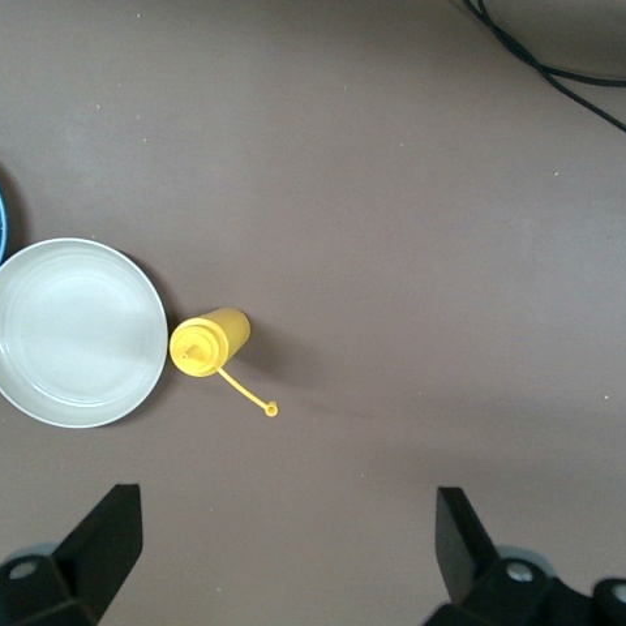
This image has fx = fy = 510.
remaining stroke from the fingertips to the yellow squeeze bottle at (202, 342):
236 mm
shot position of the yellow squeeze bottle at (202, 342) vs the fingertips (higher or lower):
Higher
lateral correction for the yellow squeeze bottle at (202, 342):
Left
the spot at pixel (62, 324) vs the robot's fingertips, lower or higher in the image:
Higher
